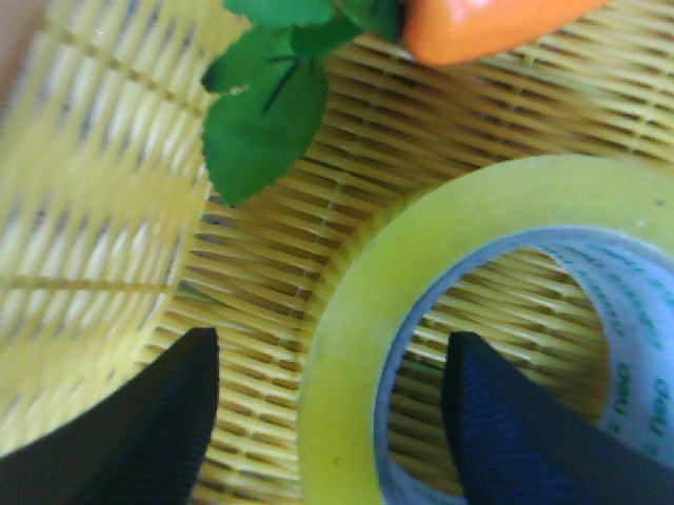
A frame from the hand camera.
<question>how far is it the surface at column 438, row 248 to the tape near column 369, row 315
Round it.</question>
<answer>2 cm</answer>
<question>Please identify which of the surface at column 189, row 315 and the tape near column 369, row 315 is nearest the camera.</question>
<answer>the tape near column 369, row 315</answer>
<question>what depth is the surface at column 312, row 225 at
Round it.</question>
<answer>15 cm</answer>
